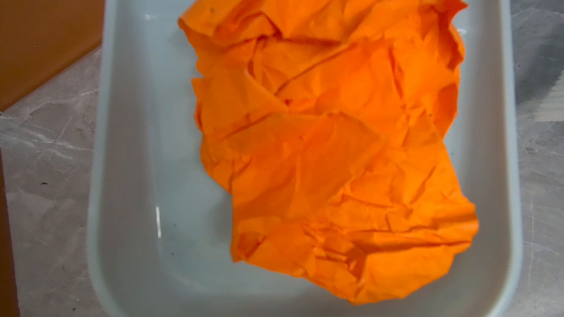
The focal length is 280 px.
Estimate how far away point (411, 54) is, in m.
0.088
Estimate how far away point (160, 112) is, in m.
0.103
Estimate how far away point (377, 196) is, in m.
0.083
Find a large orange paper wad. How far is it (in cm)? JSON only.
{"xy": [323, 35], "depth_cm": 8.5}
